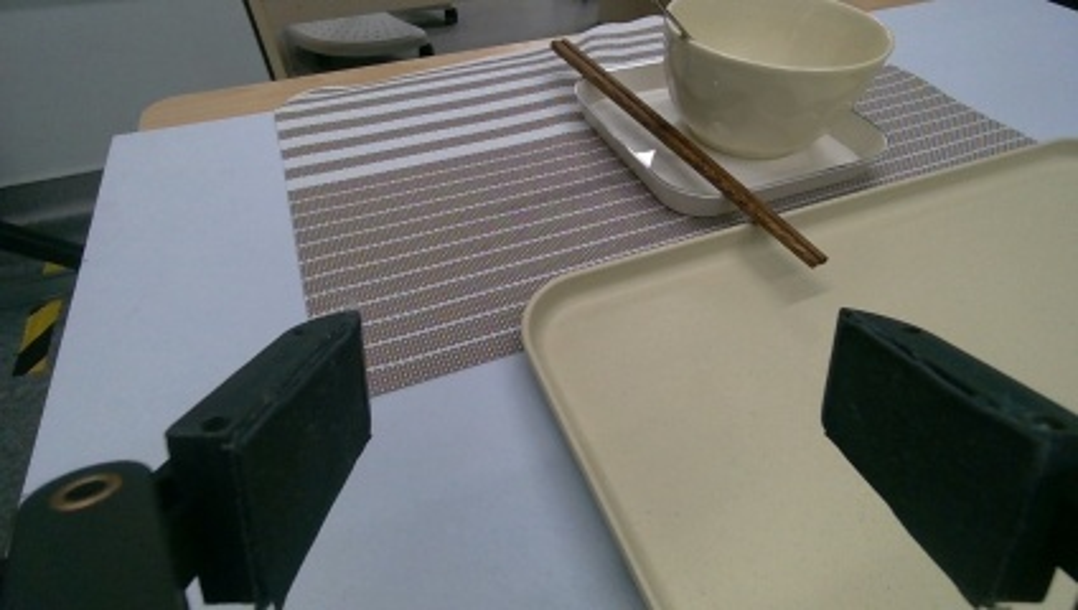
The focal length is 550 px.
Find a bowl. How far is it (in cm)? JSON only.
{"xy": [791, 39], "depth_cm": 34.0}
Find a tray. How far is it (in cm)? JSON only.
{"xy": [680, 336], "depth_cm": 22.8}
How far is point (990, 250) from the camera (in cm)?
27.0
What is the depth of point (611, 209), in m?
0.293
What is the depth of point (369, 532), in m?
0.175
